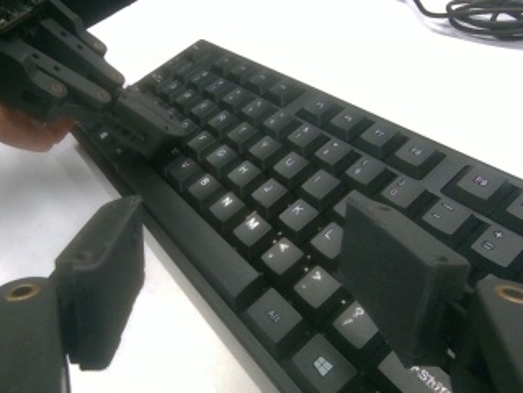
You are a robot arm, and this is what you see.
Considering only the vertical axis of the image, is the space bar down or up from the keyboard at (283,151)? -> down
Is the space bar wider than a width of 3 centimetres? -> no
